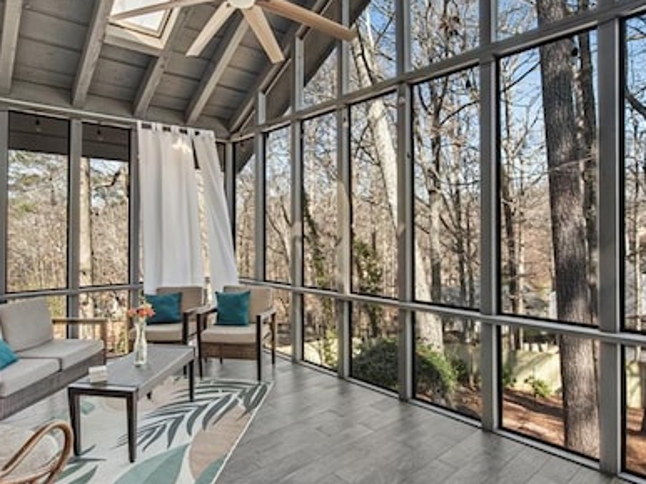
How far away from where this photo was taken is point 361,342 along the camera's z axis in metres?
5.16

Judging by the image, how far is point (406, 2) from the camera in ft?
14.6

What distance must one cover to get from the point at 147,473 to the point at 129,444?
0.23 m

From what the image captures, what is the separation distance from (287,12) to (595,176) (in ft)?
7.46

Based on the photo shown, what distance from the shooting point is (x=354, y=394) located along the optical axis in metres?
4.69

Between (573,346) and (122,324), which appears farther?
(122,324)

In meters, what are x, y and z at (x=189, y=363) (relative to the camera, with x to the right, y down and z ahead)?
(-1.18, 1.05, 4.31)

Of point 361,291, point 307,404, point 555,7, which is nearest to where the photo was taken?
point 555,7

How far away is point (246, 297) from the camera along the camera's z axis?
5431mm

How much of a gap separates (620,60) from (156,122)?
4830 millimetres

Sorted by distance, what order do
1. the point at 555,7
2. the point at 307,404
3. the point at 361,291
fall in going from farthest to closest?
the point at 361,291 → the point at 307,404 → the point at 555,7

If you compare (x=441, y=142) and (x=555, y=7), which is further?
(x=441, y=142)

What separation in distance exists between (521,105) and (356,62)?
187cm

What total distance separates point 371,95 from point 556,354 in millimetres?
2716

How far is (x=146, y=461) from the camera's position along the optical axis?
320cm

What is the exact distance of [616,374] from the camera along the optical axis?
3.31 metres

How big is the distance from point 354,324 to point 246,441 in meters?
1.96

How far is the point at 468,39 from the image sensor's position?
13.5 feet

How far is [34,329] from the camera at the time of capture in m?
4.44

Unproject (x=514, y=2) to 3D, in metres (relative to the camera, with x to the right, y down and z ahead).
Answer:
(1.43, -1.81, 3.79)

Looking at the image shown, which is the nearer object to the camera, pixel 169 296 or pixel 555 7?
pixel 555 7

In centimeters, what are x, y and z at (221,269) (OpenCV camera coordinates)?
(-133, 35, 635)

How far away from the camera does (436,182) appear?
4430 mm
